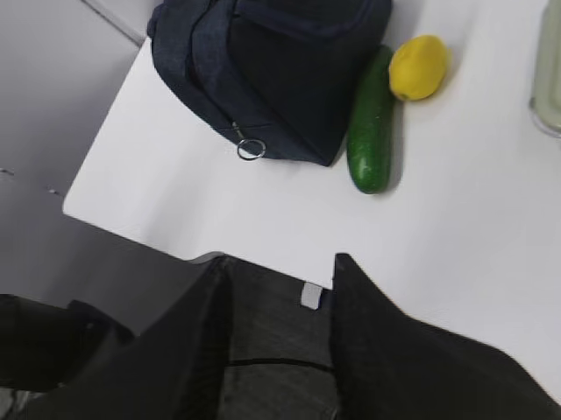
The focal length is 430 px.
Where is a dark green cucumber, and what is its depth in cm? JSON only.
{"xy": [369, 136], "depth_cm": 40.7}
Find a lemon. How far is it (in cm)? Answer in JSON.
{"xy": [419, 63], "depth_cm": 39.6}
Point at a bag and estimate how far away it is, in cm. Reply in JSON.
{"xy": [269, 70], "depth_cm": 37.2}
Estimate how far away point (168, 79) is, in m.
0.41
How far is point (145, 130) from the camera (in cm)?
73.3
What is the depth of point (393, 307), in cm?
9.1
